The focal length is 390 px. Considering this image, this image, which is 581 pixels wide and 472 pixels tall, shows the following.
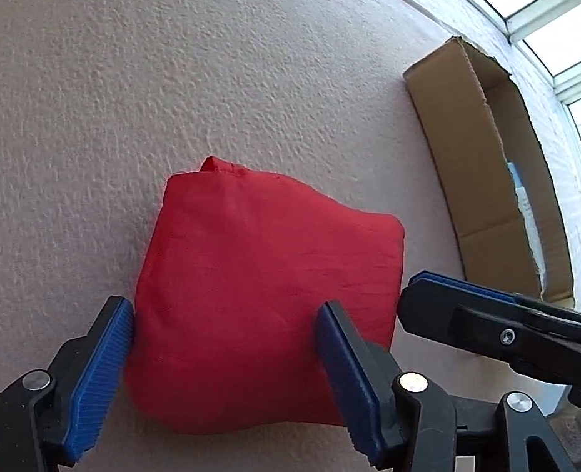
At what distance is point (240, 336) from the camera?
0.369ft

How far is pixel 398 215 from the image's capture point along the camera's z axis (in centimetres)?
24.6

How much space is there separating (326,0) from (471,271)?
0.241 metres

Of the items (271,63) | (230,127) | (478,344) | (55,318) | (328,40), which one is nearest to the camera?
(478,344)

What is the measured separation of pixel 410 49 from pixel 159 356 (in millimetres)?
359

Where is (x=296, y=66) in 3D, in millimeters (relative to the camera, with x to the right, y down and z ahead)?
(6, -105, 227)

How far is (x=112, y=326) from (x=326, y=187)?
145 millimetres

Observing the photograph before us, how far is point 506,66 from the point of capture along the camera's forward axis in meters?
0.632

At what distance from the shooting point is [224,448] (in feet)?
0.473

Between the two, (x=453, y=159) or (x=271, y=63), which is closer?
(x=271, y=63)

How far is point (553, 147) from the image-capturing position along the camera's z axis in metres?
0.745

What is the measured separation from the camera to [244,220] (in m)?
0.125

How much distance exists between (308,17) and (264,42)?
63mm

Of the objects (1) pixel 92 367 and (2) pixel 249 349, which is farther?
(2) pixel 249 349

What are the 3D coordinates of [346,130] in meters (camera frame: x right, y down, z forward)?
(0.036, -0.065, 0.238)

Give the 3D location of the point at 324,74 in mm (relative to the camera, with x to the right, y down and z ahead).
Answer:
(25, -106, 242)

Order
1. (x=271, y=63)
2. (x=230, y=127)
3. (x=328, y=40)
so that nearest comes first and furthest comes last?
(x=230, y=127) → (x=271, y=63) → (x=328, y=40)

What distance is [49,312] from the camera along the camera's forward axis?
118mm

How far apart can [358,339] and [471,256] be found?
21.1cm

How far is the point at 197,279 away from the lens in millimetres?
113

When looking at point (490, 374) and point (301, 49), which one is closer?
point (301, 49)

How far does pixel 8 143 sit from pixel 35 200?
27 millimetres

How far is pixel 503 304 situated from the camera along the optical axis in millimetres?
99
